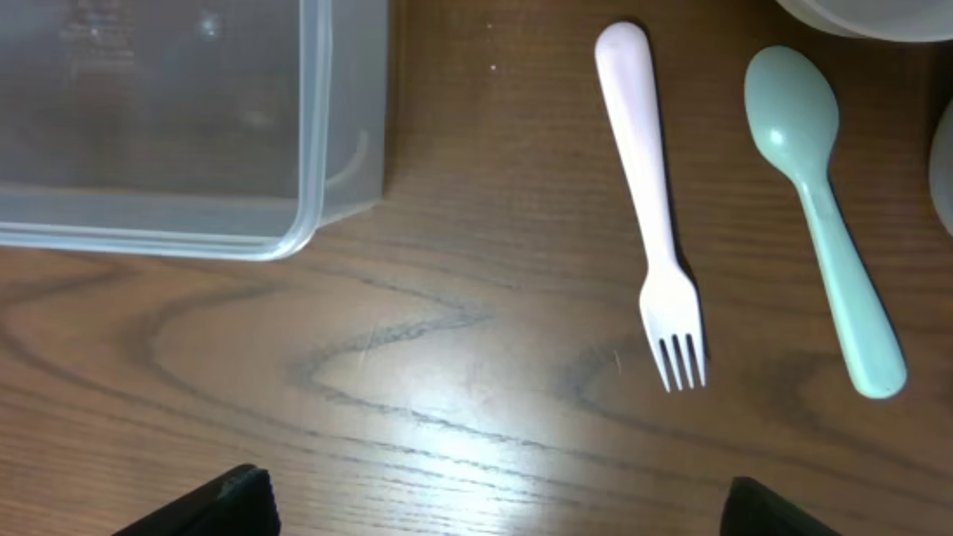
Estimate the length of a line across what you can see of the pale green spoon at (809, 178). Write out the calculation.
Actual span ≈ 15.6 cm
Endpoints: (775, 47), (867, 396)
Span in pixels = √((867 - 775)² + (396 - 47)²) = 361 px
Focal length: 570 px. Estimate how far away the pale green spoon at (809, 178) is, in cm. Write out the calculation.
Distance = focal length · actual span / span in pixels = 570 · 15.6 / 361 = 24.6 cm
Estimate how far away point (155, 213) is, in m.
0.285
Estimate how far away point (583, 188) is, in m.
0.254
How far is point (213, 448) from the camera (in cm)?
31.6
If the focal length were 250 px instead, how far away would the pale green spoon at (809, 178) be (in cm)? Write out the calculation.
Distance = focal length · actual span / span in pixels = 250 · 15.6 / 361 = 10.8 cm
